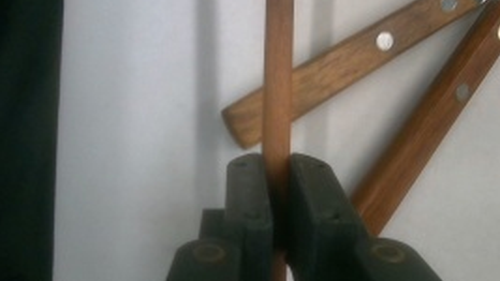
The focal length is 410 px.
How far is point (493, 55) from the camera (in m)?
0.144
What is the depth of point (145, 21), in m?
0.141
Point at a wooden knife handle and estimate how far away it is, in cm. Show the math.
Pixel: (381, 192)
Edge pixels: (418, 104), (450, 126)
Span in the image = sqrt((450 - 418)^2 + (126 - 104)^2) = 39 px
True span: about 1.4 cm
Depth = focal length * true span / span in the image = 410 * 1.4 / 39 = 14.7 cm
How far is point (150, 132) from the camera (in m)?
0.142
